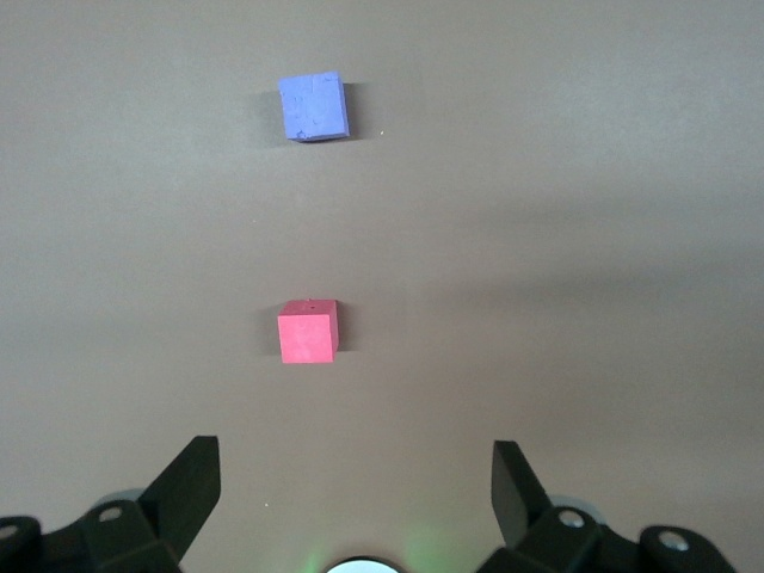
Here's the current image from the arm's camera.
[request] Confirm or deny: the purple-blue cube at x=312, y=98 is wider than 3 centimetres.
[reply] yes
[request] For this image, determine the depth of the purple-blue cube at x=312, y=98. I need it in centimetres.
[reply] Looks like 46.6 centimetres.
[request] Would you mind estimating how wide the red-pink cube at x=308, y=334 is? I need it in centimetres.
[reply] Approximately 6.6 centimetres.
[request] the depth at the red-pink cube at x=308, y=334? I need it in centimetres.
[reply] About 53.4 centimetres.
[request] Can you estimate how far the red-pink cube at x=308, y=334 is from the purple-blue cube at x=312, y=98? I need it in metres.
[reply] I get 0.255 metres.
